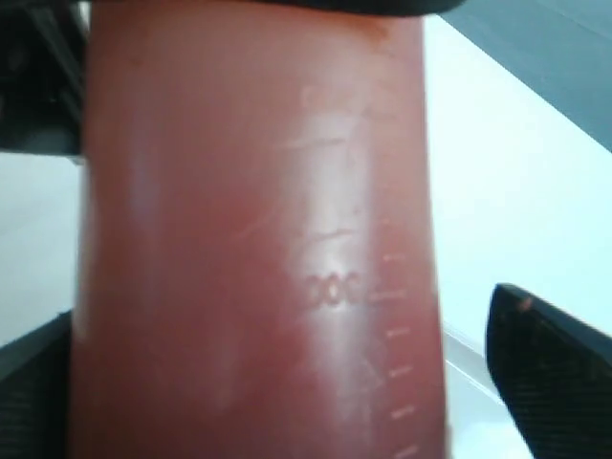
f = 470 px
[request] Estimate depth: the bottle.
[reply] 6.2 centimeters
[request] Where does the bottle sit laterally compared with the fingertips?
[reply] 0.9 centimeters to the left
